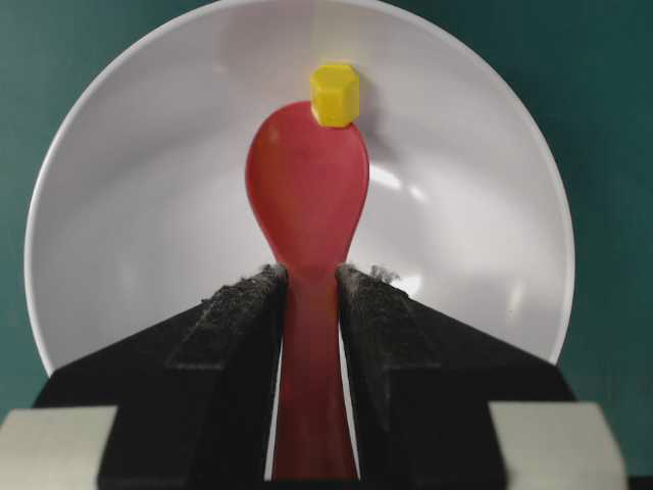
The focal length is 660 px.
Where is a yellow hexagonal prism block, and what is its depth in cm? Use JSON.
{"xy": [334, 82], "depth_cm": 19.7}
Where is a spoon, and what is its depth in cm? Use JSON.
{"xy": [287, 184], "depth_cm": 18.6}
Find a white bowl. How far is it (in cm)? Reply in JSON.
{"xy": [141, 225], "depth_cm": 22.6}
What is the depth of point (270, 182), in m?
0.19
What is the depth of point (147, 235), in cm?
22.8
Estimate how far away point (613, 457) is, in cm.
7.1
